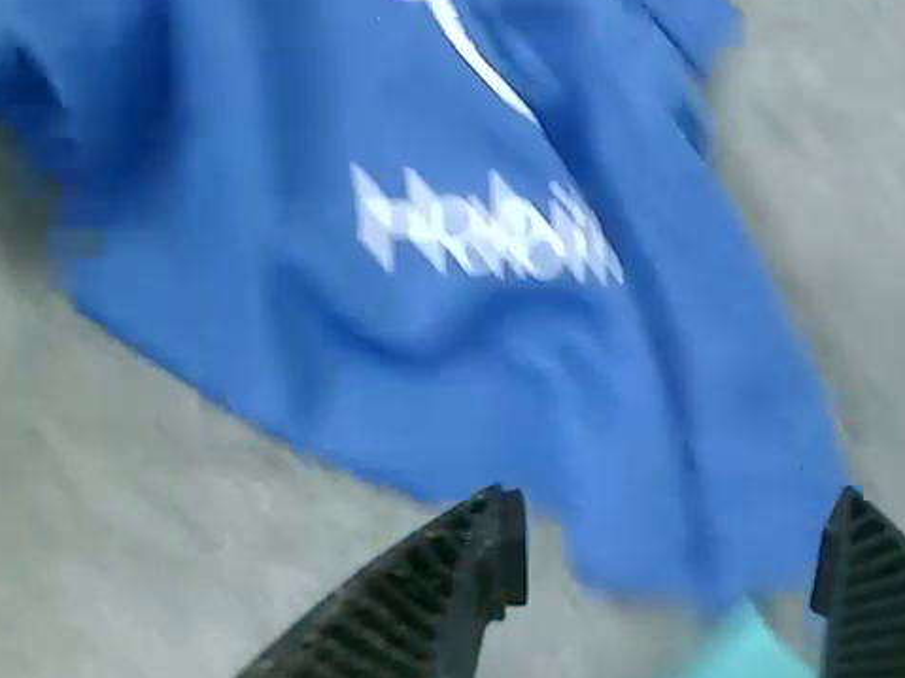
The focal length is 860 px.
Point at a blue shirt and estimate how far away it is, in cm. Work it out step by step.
Location: (458, 278)
Opposite edges: (68, 283), (769, 283)
Span in pixels = 769 - 68 = 701 px
Physical span ~ 20.2 cm
Depth = focal length * physical span / span in pixels = 860 * 20.2 / 701 = 24.8 cm
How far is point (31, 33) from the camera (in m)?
0.227
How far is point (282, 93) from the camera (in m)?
0.239
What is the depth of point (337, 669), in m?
0.094
